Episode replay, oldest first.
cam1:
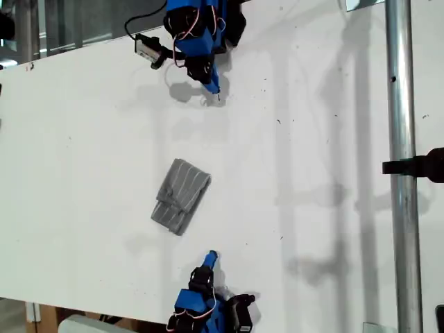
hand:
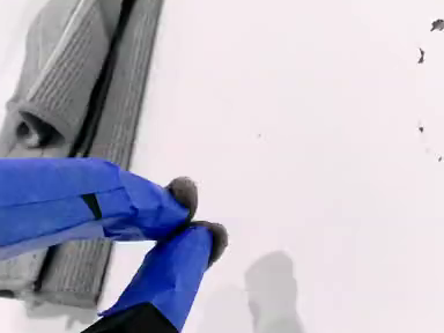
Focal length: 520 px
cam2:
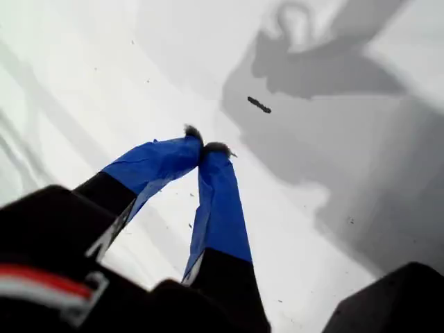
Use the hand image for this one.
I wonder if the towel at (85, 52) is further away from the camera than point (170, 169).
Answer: yes
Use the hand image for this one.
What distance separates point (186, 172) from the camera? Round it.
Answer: Close to 0.20 m.
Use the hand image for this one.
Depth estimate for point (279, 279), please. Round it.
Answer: Point (279, 279) sits about 0.14 m away.
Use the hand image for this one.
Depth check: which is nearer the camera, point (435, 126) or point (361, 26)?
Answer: Should be point (435, 126).
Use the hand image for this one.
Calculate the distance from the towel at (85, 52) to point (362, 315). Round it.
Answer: About 0.20 m apart.
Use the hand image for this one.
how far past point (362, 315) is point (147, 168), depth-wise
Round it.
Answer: Point (147, 168) is farther by 0.10 m.
